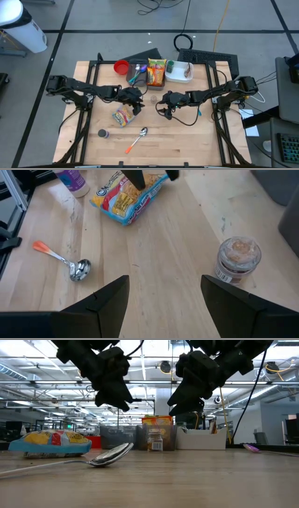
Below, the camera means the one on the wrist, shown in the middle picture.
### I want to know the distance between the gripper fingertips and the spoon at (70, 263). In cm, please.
Distance is 22.7 centimeters.

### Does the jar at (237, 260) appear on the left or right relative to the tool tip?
From what I can see, right.

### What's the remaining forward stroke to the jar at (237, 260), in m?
About 0.040 meters.

